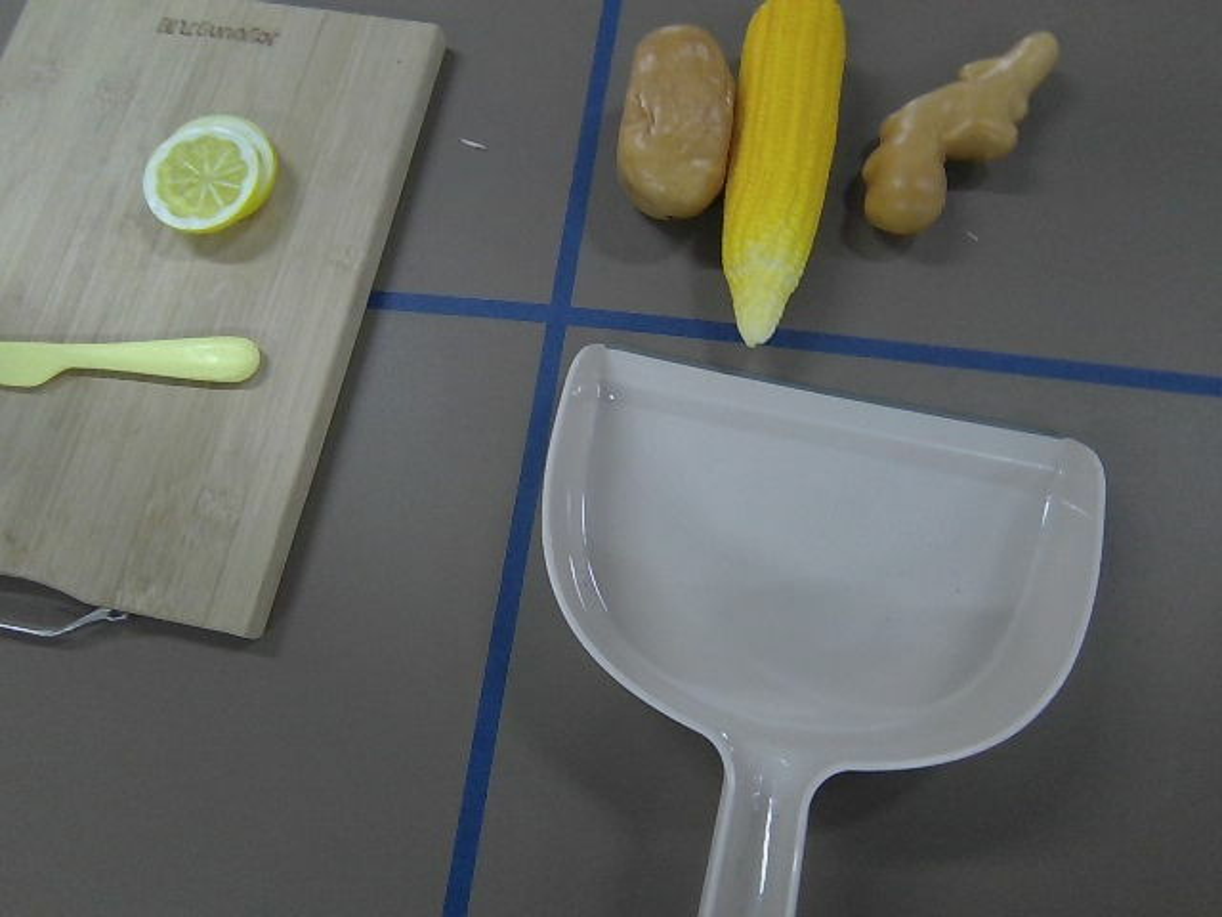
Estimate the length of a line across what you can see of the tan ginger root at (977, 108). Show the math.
Physical size ~ 13.1 cm
Edge pixels: (866, 211), (1055, 36)
Size in the image = sqrt((1055 - 866)**2 + (211 - 36)**2) = 258 px
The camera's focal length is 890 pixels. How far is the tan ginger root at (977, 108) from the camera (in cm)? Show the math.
Distance from the camera = focal length * physical size / size in the image = 890 * 13.1 / 258 = 45.2 cm
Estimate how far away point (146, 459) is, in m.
0.411
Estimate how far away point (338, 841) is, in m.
0.375
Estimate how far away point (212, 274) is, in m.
0.434
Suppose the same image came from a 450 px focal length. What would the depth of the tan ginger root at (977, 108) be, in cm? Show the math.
Distance from the camera = focal length * physical size / size in the image = 450 * 13.1 / 258 = 22.8 cm
